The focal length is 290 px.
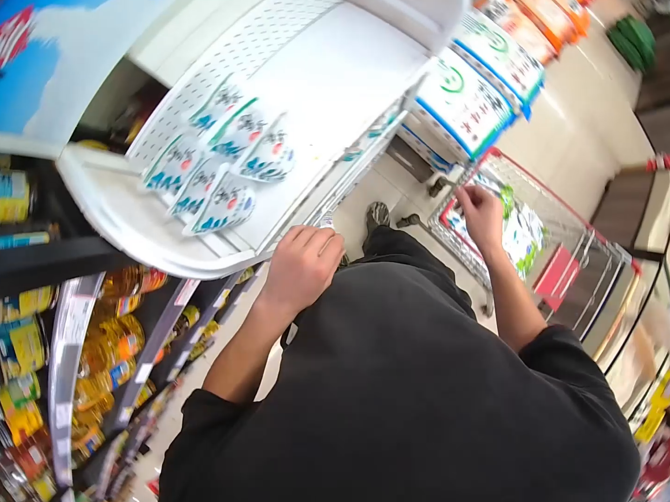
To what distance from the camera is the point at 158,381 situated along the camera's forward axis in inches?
41.45

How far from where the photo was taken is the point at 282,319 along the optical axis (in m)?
0.39

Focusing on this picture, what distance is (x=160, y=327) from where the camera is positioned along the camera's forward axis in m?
0.62

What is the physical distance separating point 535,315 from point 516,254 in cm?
69.0

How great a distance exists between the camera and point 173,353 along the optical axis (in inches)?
40.62

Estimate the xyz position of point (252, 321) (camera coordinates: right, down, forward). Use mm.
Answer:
(-120, 101, 393)

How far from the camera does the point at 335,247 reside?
401 mm

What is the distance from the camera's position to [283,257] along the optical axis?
1.278ft

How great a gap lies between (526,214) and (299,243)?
3.417 feet

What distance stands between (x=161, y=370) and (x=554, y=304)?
170.1 cm

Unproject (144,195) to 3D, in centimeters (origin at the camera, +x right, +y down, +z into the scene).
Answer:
(-33.0, -9.9, 40.6)

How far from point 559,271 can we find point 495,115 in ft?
2.20

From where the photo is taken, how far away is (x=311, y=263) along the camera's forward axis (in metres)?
0.38

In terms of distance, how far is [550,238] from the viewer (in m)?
1.05

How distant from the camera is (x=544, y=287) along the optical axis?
0.85 m

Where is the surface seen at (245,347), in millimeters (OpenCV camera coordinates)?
(-130, 137, 379)
